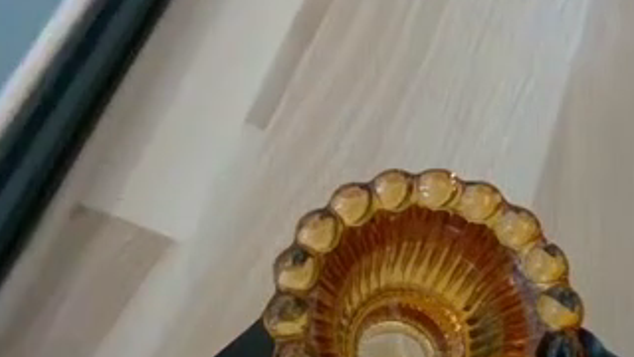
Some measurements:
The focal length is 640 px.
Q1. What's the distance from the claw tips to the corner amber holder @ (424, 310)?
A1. It measures 0.6 inches.

